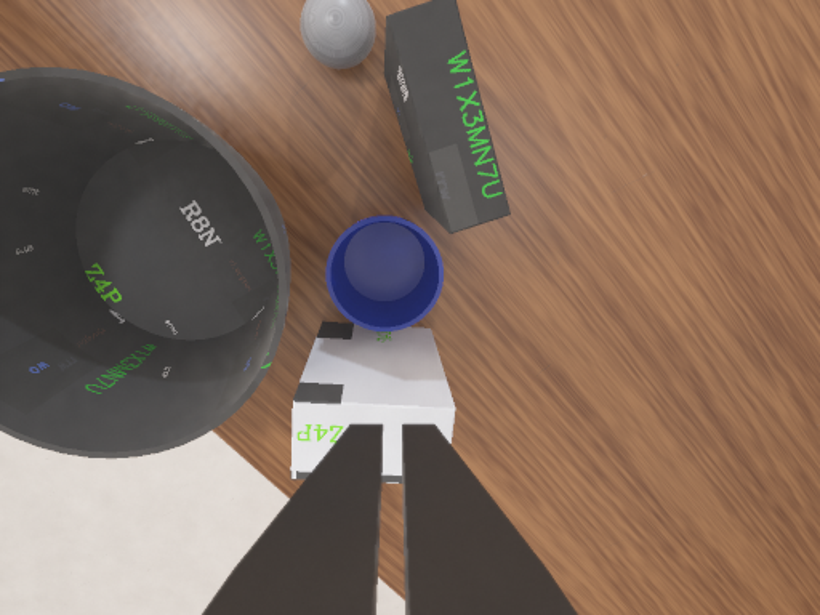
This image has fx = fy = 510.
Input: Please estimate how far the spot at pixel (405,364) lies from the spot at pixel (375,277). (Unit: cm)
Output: 7.0 cm
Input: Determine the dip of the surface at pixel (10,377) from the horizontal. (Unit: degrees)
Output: 82 degrees
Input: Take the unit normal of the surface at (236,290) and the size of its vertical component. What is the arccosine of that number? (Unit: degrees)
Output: 0 degrees
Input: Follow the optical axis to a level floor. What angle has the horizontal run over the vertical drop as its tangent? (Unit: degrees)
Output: 16 degrees
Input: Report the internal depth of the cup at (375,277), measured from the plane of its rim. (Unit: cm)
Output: 3.9 cm
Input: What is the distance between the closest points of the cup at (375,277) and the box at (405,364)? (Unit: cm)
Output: 1.1 cm
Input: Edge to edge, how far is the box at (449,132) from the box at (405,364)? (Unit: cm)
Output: 7.7 cm
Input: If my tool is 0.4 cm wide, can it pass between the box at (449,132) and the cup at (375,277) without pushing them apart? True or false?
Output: true
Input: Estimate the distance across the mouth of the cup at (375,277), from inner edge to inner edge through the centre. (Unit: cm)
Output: 6.0 cm
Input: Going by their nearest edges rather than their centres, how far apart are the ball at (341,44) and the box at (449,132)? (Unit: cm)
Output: 1.1 cm
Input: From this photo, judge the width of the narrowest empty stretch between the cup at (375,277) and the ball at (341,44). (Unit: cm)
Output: 8.0 cm
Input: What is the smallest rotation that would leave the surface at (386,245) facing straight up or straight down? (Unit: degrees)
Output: 0 degrees
